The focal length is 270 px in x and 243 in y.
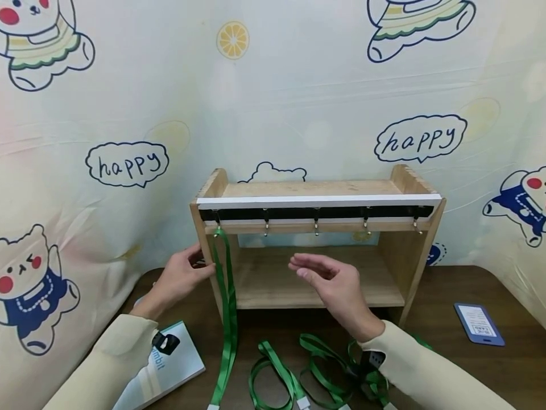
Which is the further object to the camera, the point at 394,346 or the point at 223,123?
the point at 223,123

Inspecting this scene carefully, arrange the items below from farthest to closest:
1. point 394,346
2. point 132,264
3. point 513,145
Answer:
point 132,264 → point 513,145 → point 394,346

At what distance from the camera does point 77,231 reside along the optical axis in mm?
611

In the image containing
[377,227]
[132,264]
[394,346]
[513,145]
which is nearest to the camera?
[394,346]

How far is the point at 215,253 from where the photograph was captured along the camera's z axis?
467 millimetres

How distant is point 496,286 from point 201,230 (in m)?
0.81

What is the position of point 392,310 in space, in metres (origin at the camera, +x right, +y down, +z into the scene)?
(0.286, 0.279, 0.623)

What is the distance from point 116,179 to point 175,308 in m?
0.38

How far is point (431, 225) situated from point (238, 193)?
360 millimetres

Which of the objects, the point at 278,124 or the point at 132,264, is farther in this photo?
the point at 132,264

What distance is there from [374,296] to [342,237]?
7.95 inches

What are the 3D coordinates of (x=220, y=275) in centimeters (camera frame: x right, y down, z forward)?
(-9.3, 14.1, 48.7)

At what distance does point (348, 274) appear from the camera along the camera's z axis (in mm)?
382

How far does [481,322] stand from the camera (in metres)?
0.59

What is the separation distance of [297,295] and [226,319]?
154 mm

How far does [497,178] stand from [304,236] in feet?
1.60

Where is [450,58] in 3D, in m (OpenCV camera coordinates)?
(0.307, -0.282, 0.445)

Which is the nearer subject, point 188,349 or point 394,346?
point 394,346

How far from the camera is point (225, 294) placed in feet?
1.65

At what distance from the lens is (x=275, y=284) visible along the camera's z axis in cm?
59.9

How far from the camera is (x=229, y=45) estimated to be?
48.8 cm

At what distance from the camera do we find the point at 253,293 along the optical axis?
581 mm

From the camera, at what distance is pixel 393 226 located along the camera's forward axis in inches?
17.05
